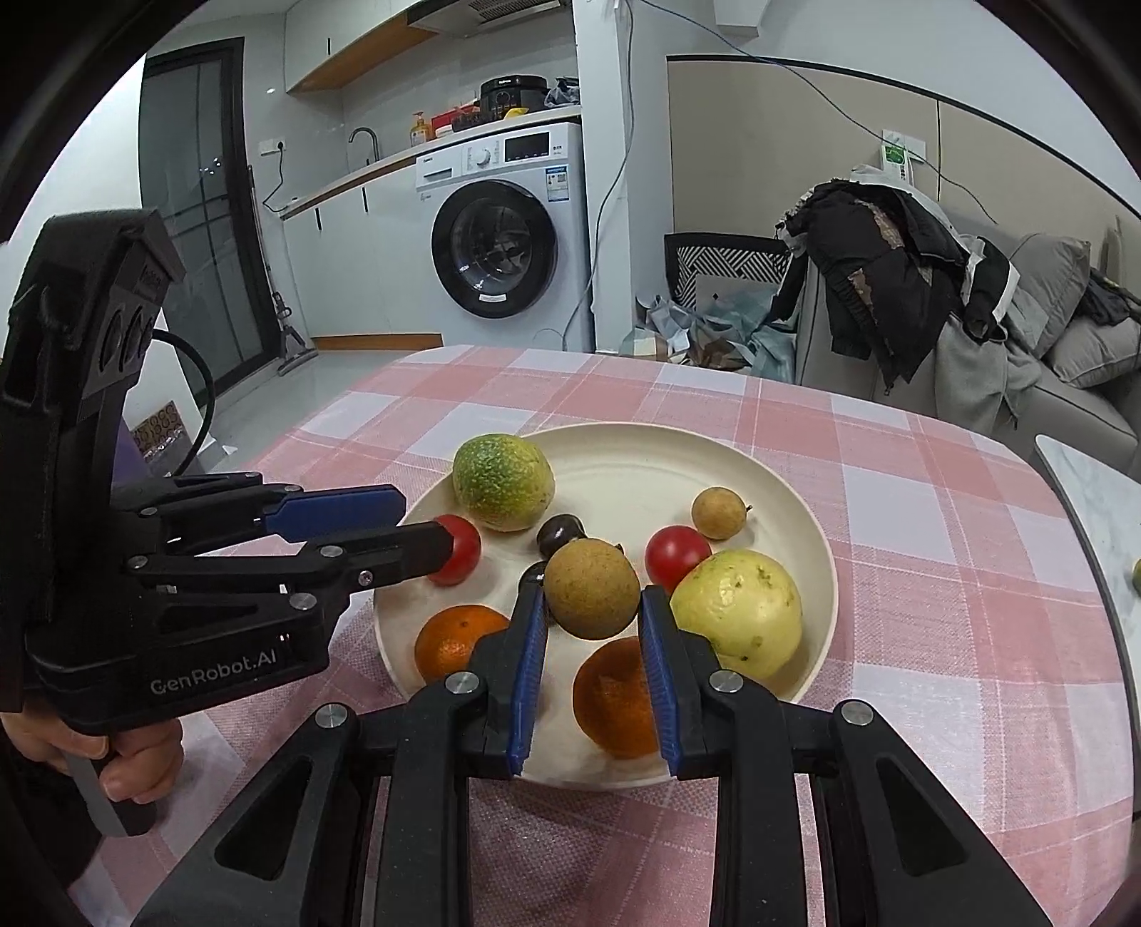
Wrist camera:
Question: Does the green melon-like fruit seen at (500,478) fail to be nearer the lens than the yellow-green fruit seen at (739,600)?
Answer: Yes

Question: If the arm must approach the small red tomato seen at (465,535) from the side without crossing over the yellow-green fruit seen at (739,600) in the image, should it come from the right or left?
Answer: Left

